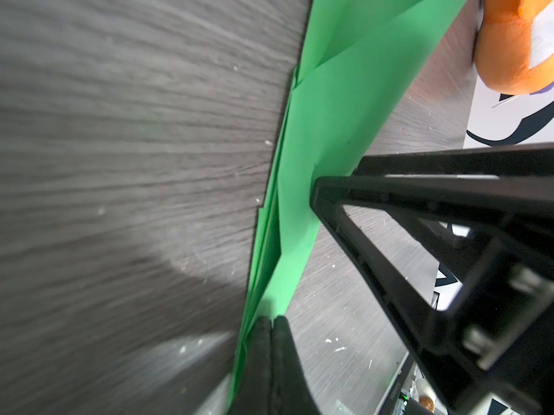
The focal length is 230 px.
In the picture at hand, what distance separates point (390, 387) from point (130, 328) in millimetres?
391

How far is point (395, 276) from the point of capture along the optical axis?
0.289ft

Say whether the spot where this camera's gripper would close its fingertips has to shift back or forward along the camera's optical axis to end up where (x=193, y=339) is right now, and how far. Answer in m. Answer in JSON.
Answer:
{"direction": "back", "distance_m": 0.021}

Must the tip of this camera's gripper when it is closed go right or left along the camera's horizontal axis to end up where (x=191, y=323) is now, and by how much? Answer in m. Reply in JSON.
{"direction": "left", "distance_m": 0.023}

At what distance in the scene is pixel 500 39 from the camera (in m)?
0.305

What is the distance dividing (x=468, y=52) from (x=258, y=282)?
16.52 inches

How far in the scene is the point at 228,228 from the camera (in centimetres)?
7.6

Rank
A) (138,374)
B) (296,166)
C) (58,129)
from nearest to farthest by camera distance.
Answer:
(58,129) → (138,374) → (296,166)

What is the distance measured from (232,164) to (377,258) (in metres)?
0.063

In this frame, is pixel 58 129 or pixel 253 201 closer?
pixel 58 129

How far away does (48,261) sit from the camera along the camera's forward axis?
45mm

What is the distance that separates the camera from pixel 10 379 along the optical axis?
0.045 m

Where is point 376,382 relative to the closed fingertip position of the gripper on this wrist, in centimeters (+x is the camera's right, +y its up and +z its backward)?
(11.6, -13.8, -17.9)

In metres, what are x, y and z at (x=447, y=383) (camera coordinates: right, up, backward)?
(0.051, -0.049, -0.073)

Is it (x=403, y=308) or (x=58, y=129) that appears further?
(x=403, y=308)

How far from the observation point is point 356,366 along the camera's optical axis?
8.21 inches

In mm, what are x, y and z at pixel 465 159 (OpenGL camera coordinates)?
(81, 19, -103)

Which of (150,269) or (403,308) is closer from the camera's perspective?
(150,269)

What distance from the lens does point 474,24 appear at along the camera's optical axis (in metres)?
0.318

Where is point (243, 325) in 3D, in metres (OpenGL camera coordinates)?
(-0.013, -0.042, -0.091)

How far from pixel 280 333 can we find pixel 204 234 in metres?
0.042

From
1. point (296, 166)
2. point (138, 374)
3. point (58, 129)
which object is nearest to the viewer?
point (58, 129)

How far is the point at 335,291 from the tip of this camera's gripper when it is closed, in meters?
0.066

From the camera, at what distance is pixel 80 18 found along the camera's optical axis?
0.133 feet

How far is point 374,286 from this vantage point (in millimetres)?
90

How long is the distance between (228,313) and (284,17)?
96 mm

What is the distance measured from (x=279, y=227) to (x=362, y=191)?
0.110ft
